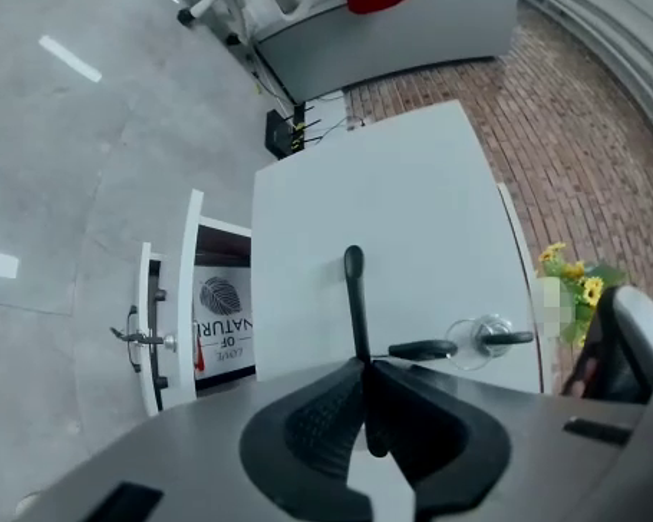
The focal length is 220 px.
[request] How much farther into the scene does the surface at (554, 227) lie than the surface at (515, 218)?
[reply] 0.372 meters
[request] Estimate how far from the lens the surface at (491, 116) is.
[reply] 0.810 meters
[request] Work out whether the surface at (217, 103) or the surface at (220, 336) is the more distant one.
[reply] The surface at (217, 103)
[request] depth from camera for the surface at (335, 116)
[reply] 1.198 meters
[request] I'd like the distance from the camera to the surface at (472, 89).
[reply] 0.877 meters
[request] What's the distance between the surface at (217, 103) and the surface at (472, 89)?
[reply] 1.338 meters
